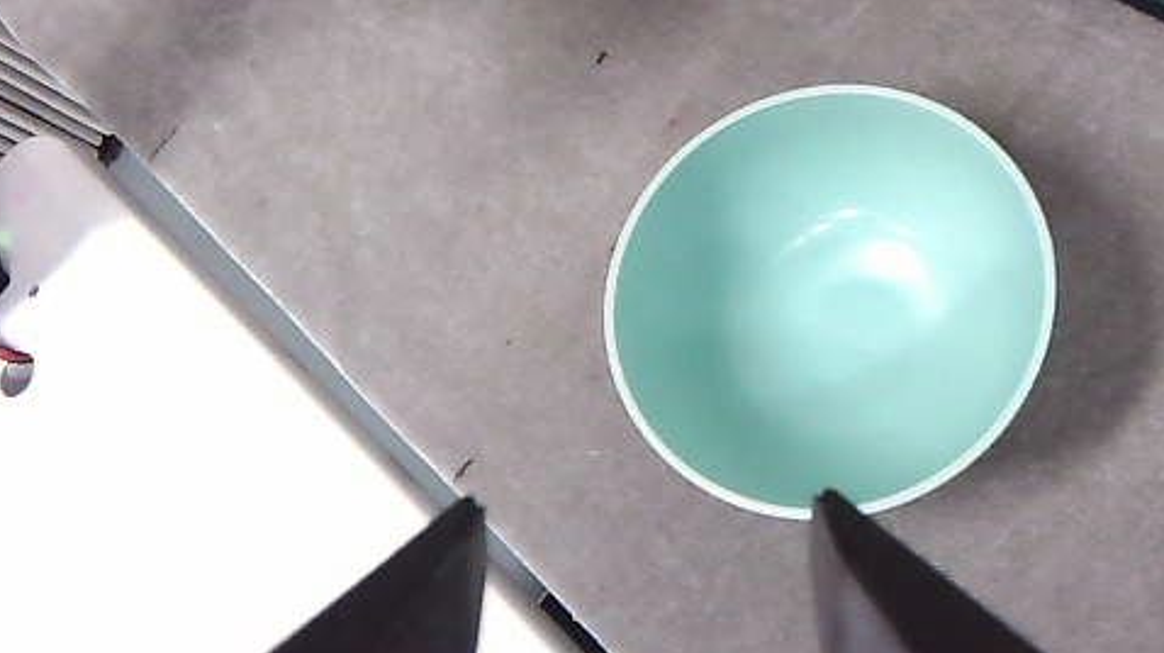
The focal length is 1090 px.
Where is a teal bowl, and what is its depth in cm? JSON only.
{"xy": [831, 276], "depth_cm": 34.5}
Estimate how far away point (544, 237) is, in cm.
39.2
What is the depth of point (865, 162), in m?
0.329
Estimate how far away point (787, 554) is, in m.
0.325
